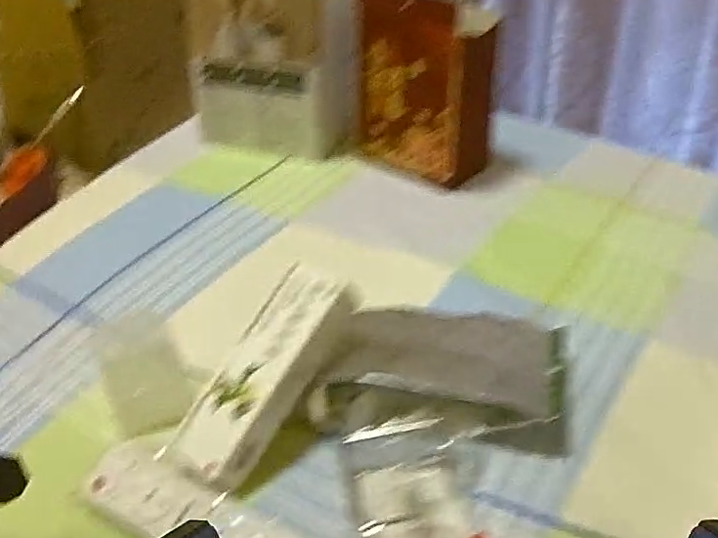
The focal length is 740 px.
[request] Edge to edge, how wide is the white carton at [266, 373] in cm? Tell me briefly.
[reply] Around 4.4 centimeters across.
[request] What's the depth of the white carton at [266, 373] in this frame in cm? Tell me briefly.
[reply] Around 35.5 centimeters.
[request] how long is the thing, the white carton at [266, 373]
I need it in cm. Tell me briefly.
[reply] 11.9 centimeters or so.
